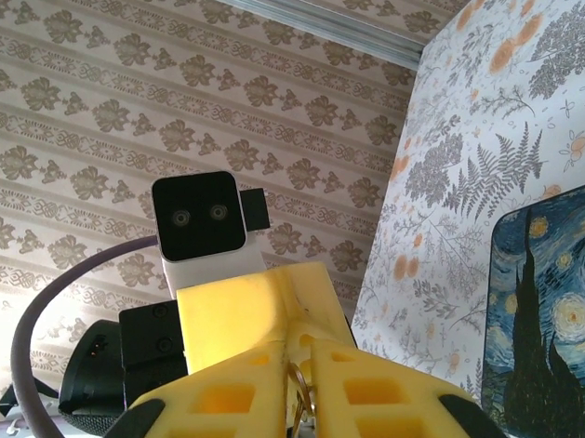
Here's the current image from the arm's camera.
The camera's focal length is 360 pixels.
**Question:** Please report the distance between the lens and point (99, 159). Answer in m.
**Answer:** 0.721 metres or so.

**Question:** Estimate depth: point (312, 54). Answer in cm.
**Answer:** Estimated at 77.6 centimetres.

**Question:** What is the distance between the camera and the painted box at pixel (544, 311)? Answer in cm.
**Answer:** The camera is 18.7 centimetres from the painted box at pixel (544, 311).

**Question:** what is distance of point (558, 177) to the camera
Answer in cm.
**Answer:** It's about 29.6 centimetres away.

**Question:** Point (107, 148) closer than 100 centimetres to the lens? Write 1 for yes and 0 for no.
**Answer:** 1

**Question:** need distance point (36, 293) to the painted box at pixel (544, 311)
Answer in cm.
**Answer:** Estimated: 82.0 centimetres.

